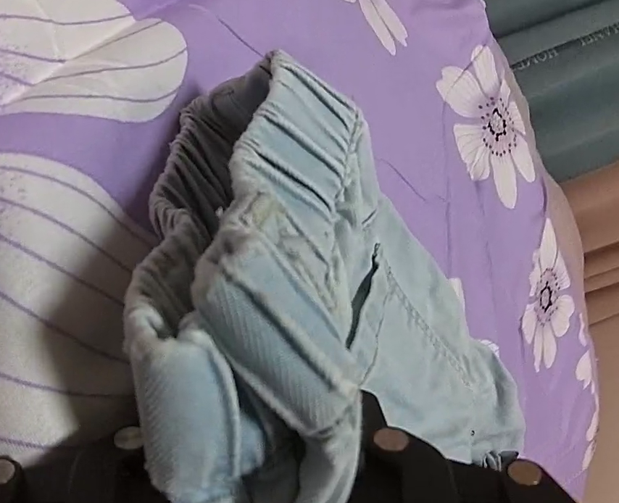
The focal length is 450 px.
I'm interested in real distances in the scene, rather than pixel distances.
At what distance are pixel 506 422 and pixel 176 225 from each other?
0.923 feet

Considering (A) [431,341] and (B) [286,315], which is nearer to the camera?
(B) [286,315]

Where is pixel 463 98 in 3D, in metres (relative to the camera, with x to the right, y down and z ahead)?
(0.211, -0.204, 0.549)

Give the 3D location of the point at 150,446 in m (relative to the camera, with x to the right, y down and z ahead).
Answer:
(-0.028, 0.035, 0.070)

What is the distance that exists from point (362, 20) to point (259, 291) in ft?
1.218

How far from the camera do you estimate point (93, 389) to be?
8.5cm

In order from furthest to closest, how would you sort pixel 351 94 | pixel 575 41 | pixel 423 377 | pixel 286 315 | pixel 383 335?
1. pixel 575 41
2. pixel 351 94
3. pixel 423 377
4. pixel 383 335
5. pixel 286 315

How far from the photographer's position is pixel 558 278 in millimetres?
681

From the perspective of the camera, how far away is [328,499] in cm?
7.1

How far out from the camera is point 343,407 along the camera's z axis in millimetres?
75

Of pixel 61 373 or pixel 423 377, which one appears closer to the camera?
pixel 61 373

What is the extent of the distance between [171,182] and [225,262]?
0.048 metres

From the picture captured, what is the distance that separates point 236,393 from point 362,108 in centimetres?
25.1

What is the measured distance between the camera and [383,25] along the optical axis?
1.396ft

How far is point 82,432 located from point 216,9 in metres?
0.178

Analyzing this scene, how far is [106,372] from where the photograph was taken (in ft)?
0.292

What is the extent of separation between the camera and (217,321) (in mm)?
71

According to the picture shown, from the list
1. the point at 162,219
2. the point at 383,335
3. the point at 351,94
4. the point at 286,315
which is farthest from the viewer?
the point at 351,94

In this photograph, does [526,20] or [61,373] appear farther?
[526,20]

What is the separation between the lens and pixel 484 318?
390 millimetres

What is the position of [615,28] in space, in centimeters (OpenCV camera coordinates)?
(96.1, -66.5, 99.4)

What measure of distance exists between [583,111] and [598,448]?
3.817 ft

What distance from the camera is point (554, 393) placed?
66.4 centimetres
